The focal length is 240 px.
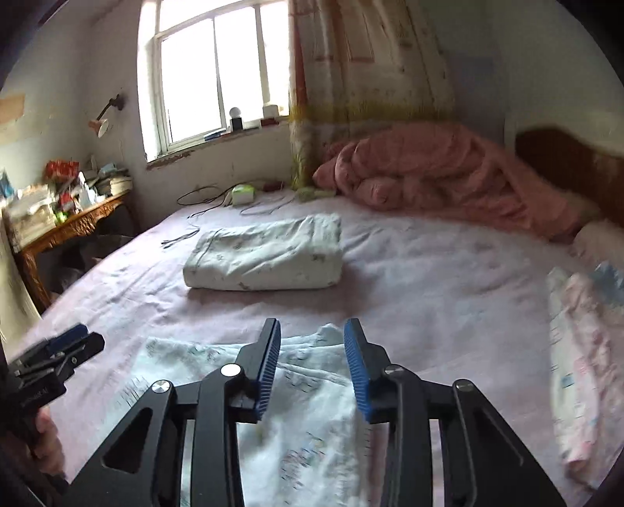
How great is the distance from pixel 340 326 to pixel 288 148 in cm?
101.2

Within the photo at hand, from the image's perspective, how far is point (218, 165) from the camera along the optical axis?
1.137 metres

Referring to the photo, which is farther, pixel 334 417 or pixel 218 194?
pixel 218 194

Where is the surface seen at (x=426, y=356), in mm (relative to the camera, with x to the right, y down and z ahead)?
(140, 114, 255)

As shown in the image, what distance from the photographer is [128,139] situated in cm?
104.0

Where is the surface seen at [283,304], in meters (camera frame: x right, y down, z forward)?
(-0.045, 0.064, 0.375)

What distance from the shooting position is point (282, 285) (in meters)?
0.392

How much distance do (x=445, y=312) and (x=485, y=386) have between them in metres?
0.141

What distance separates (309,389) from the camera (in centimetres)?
19.5

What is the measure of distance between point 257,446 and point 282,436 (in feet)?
0.083

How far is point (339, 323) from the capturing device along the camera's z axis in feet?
1.079

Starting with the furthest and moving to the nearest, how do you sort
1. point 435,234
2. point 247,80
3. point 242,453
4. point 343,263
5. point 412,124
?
point 247,80 → point 412,124 → point 435,234 → point 343,263 → point 242,453

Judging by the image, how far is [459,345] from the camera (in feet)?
0.838

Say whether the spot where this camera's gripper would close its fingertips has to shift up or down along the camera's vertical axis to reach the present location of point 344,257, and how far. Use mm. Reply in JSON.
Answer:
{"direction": "up", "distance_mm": 48}

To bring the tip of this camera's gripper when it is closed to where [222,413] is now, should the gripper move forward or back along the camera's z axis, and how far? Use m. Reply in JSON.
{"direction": "back", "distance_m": 0.073}

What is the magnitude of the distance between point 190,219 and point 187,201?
395mm

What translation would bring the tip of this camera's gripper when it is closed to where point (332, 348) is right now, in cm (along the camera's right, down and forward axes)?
(2.0, 5.3, 11.3)

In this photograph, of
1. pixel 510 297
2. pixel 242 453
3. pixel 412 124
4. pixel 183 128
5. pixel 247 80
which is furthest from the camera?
pixel 183 128

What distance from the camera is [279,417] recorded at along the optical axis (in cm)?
18.0

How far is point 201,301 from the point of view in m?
0.405

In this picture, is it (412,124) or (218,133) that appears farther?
(218,133)

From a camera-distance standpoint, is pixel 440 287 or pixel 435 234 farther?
pixel 435 234

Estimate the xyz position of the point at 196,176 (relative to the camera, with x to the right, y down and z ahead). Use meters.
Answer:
(-0.641, -0.487, 1.163)

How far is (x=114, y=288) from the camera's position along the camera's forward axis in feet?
1.529

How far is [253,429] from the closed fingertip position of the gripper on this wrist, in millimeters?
134

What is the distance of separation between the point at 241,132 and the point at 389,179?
2.629 feet

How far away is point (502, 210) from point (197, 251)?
81.6 cm
